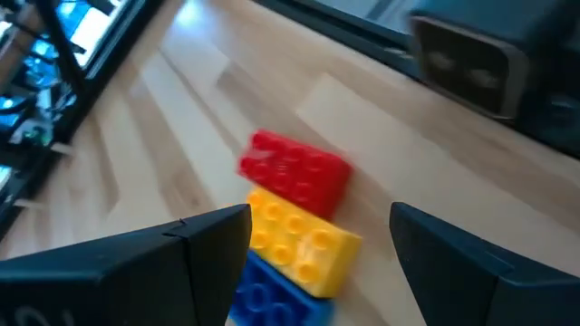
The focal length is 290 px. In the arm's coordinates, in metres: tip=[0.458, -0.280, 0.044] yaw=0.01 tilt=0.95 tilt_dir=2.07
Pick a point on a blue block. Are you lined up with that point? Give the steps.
Blue block: at (273, 303)
Going straight down, the gripper lands at: (353, 232)
Error right in the image ≈ -0.038 m
Error up in the image ≈ -0.029 m
Image right, in the arm's axes = (cos(yaw), sin(yaw)) = (cos(0.01), sin(0.01)) = (1.000, 0.010)
Image up, in the arm's axes = (-sin(yaw), cos(yaw)) = (-0.010, 1.000)
Move = error right × image right + error up × image up = -0.038 × (1.000, 0.010) + (-0.029) × (-0.010, 1.000) = (-0.038, -0.029) m
New position = tip + move = (0.458, -0.280) + (-0.038, -0.029) = (0.420, -0.309) m
Length of the move = √((-0.038)² + (-0.029)²) = 0.048 m
Lined up (within 0.02 m)? 0.048 ≥ 0.02, so no
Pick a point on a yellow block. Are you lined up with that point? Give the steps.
Yellow block: at (304, 245)
Going straight down, the gripper lands at: (353, 232)
Error right in the image ≈ -0.020 m
Error up in the image ≈ -0.005 m
Image right, in the arm's axes = (cos(yaw), sin(yaw)) = (cos(0.01), sin(0.01)) = (1.000, 0.010)
Image up, in the arm's axes = (-sin(yaw), cos(yaw)) = (-0.010, 1.000)
Move = error right × image right + error up × image up = -0.020 × (1.000, 0.010) + (-0.005) × (-0.010, 1.000) = (-0.020, -0.005) m
New position = tip + move = (0.458, -0.280) + (-0.020, -0.005) = (0.438, -0.285) m
Length of the move = √((-0.020)² + (-0.005)²) = 0.021 m
Lined up (within 0.02 m)? 0.021 ≥ 0.02, so no
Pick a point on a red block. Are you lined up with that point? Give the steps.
Red block: at (299, 171)
Going straight down, the gripper lands at: (353, 232)
Error right in the image ≈ -0.022 m
Error up in the image ≈ 0.031 m
Image right, in the arm's axes = (cos(yaw), sin(yaw)) = (cos(0.01), sin(0.01)) = (1.000, 0.010)
Image up, in the arm's axes = (-sin(yaw), cos(yaw)) = (-0.010, 1.000)
Move = error right × image right + error up × image up = -0.022 × (1.000, 0.010) + 0.031 × (-0.010, 1.000) = (-0.022, 0.031) m
New position = tip + move = (0.458, -0.280) + (-0.022, 0.031) = (0.436, -0.249) m
Length of the move = √((-0.022)² + 0.031²) = 0.038 m
Lined up (within 0.02 m)? 0.038 ≥ 0.02, so no
